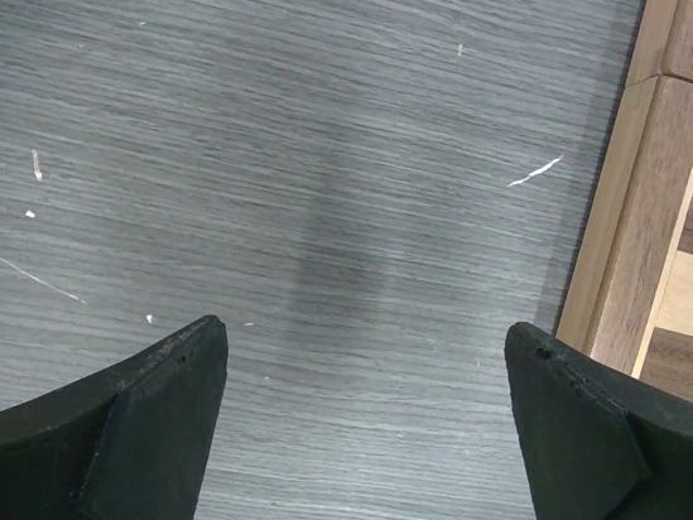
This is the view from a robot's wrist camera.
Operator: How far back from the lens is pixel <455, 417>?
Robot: 8.6 in
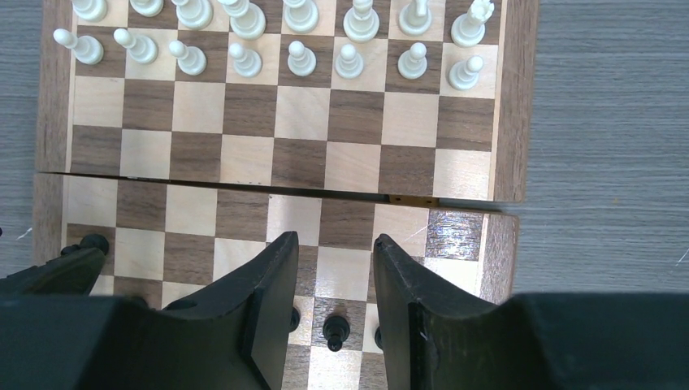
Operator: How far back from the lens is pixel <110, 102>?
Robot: 8.1 in
